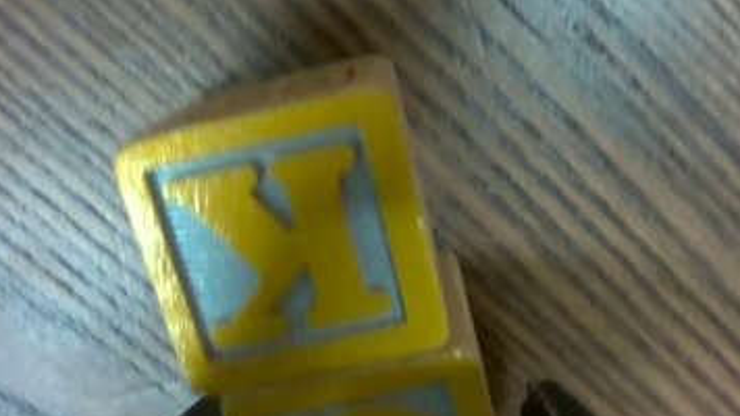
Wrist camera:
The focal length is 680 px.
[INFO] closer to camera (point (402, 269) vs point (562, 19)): Point (402, 269)
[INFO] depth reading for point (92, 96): 0.10 m
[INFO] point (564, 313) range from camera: 0.11 m
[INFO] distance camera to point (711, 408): 0.11 m
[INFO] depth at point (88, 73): 0.10 m
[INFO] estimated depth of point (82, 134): 0.10 m
